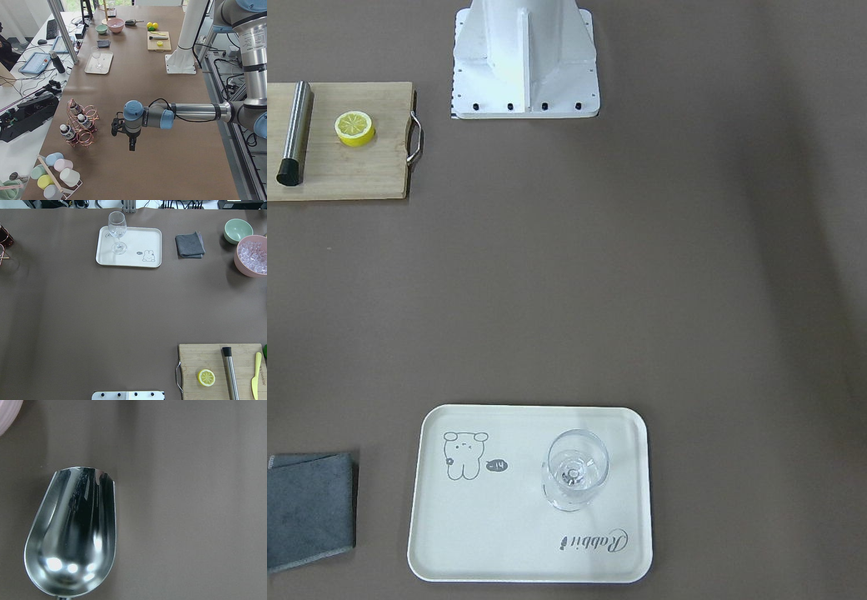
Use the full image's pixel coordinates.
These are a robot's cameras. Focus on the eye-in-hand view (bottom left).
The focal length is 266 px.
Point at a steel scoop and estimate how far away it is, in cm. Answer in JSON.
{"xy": [72, 535], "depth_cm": 29.7}
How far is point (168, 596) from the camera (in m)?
0.34
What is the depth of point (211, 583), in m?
0.34
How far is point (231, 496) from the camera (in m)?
0.34
